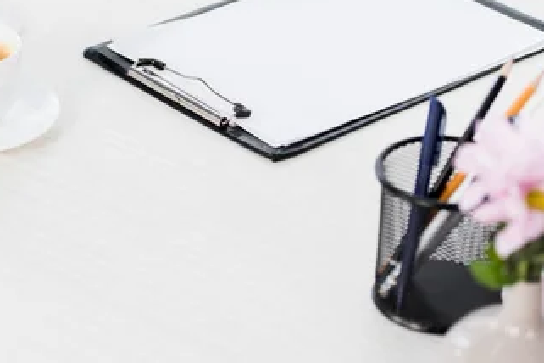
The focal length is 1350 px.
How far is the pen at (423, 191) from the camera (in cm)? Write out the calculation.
Opposite edges: (440, 101), (399, 311)
Physical size across the view ≈ 12.3 cm
Apparent size = √((440 − 399)² + (311 − 101)²) = 214 px
Distance = focal length × physical size ÷ apparent size = 1350 × 12.3 ÷ 214 = 77.6 cm
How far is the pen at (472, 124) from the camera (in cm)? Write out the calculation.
Opposite edges: (510, 61), (433, 198)
Physical size across the view ≈ 9.1 cm
Apparent size = √((510 − 433)² + (198 − 61)²) = 157 px
Distance = focal length × physical size ÷ apparent size = 1350 × 9.1 ÷ 157 = 78.2 cm
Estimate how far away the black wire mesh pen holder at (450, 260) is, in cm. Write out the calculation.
Opposite edges: (421, 135), (421, 332)
Physical size across the view ≈ 11.6 cm
Apparent size = 332 − 135 = 197 px
Distance = focal length × physical size ÷ apparent size = 1350 × 11.6 ÷ 197 = 79.5 cm
